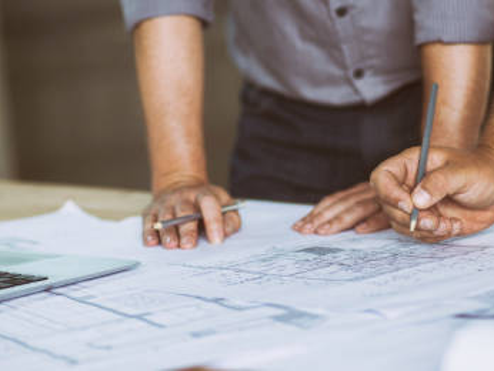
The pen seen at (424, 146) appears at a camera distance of 1.25 m.
